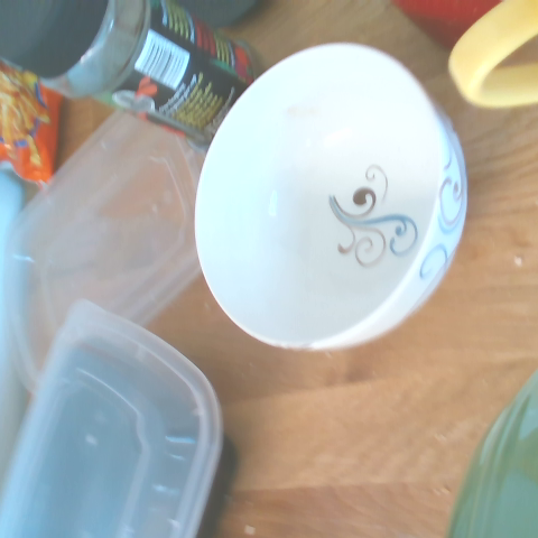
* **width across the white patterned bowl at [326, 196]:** 137 mm
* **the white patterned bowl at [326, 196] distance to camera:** 367 mm
